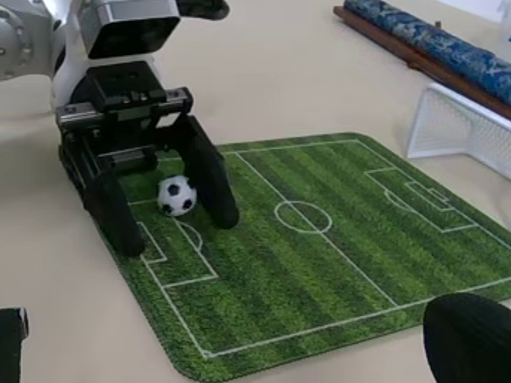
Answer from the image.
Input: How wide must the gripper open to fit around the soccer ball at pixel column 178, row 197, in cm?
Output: 2 cm
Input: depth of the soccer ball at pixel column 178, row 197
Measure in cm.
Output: 33 cm
